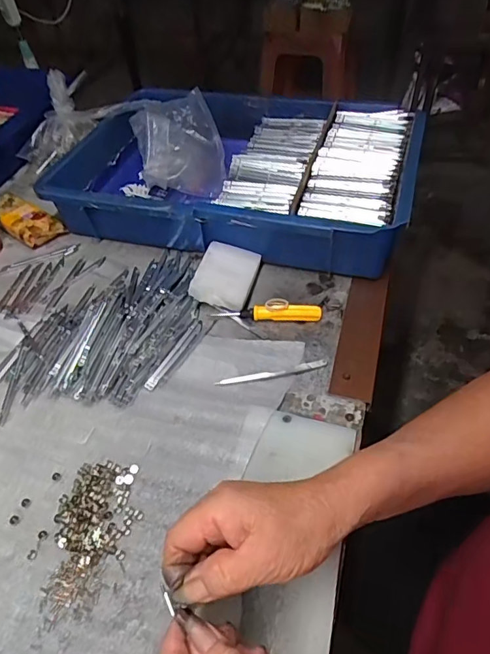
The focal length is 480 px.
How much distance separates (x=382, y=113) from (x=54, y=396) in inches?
20.31

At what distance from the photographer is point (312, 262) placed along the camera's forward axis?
0.517 metres

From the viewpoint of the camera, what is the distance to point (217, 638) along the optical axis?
25.8 cm

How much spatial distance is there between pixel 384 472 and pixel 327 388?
148 mm

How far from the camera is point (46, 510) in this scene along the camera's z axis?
0.374m

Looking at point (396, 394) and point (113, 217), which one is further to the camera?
point (396, 394)

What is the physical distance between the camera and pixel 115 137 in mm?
664

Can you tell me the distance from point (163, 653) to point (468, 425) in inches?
8.90

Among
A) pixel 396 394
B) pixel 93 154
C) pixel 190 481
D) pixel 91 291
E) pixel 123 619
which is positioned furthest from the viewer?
pixel 396 394

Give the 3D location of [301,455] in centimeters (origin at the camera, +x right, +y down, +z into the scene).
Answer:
(4.6, 10.4, 39.0)

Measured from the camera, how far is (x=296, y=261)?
0.523 m

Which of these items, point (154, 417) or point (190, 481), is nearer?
point (190, 481)

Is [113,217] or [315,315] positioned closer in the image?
[315,315]

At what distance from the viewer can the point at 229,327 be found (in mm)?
489

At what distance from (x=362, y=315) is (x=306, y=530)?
274mm

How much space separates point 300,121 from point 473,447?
498 millimetres

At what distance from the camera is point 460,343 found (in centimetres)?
121.5

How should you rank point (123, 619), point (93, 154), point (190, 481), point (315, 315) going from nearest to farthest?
point (123, 619) < point (190, 481) < point (315, 315) < point (93, 154)

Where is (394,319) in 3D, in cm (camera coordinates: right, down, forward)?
(39.1, -2.1, 124.4)

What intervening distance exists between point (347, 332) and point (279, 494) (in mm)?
233

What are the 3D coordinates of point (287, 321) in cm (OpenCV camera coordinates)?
(4.3, -0.6, 48.9)

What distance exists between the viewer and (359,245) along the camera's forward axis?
18.82 inches

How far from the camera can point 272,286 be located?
525 millimetres
